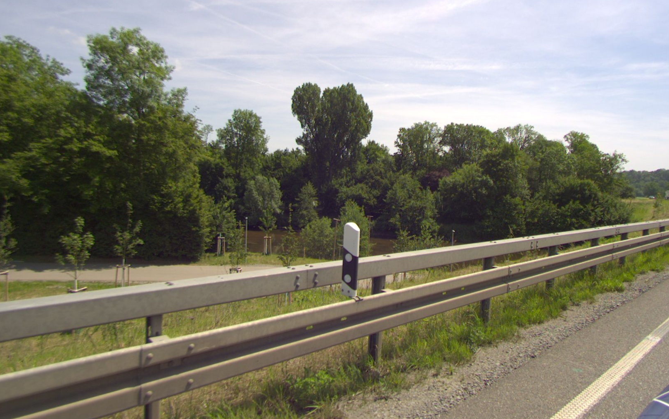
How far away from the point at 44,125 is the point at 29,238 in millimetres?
10714

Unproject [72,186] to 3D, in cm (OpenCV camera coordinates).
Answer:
(-2084, -178, 3273)

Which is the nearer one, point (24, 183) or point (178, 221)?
point (24, 183)

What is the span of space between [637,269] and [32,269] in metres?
36.4

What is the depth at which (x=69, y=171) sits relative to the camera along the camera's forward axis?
38473 millimetres

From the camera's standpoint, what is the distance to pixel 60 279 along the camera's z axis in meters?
28.8

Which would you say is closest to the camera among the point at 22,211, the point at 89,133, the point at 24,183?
the point at 24,183

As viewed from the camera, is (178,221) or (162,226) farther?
(178,221)

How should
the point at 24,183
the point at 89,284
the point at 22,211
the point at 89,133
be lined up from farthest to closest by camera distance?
the point at 89,133 → the point at 22,211 → the point at 24,183 → the point at 89,284

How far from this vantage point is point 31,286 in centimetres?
2694

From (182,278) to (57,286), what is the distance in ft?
25.6

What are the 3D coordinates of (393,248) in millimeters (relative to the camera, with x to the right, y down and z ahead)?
(3305, 2082, 23021)

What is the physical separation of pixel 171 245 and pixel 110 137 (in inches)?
388

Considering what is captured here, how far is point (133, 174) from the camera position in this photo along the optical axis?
34.0 meters

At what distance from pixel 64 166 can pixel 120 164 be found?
21.6ft

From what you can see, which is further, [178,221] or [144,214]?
[178,221]

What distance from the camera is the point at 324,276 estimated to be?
111ft

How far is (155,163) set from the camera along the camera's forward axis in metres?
33.5

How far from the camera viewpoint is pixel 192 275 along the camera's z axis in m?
32.0

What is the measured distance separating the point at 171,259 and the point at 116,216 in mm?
5615

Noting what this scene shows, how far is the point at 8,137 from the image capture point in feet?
124

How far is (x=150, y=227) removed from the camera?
35.0 metres

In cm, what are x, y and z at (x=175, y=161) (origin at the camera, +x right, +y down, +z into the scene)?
(-1564, -449, 4042)
